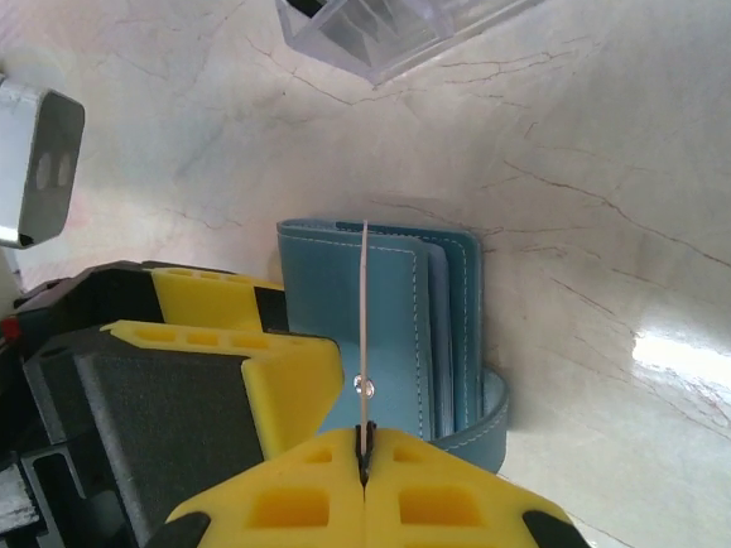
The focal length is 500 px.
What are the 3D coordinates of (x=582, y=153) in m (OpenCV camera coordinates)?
(0.051, -0.028, 0.117)

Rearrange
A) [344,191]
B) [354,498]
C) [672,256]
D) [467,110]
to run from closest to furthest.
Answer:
1. [354,498]
2. [672,256]
3. [467,110]
4. [344,191]

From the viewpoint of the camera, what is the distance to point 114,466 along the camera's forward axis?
0.369ft

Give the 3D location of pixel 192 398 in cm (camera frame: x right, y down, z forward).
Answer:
(-4.0, 2.9, 11.4)

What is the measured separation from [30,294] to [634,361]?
186 mm

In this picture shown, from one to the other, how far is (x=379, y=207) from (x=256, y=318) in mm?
71

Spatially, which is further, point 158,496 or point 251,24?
point 251,24

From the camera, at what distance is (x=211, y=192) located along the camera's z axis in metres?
0.235

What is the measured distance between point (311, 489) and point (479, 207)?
94mm

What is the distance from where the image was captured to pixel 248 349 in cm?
12.6

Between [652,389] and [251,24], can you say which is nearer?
[652,389]

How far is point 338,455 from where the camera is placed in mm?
79

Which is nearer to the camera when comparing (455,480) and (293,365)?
(455,480)

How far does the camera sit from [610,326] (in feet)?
0.405

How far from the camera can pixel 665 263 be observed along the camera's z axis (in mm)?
111

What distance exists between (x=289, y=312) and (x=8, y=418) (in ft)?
0.303

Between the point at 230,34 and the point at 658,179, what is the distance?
6.46 inches

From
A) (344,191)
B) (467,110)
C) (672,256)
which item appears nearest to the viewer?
(672,256)

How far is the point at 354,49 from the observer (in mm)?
123

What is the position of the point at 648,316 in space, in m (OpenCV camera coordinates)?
(0.066, 0.010, 0.117)

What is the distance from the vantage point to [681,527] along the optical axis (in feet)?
0.408

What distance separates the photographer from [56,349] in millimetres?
113

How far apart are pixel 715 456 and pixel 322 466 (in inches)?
3.80
